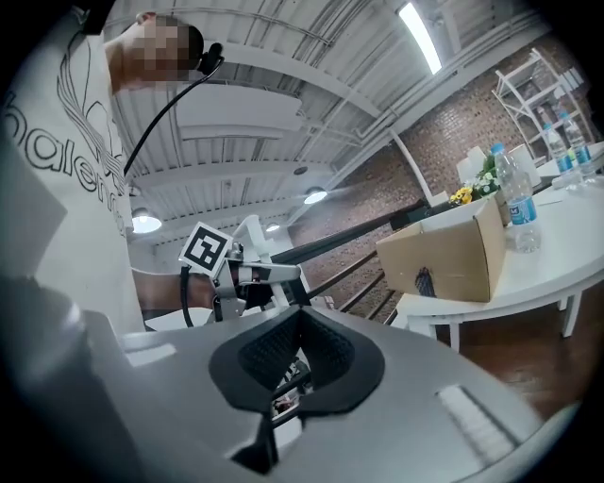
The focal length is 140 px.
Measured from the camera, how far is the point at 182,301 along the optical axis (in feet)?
0.61

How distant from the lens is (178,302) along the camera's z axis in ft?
0.62
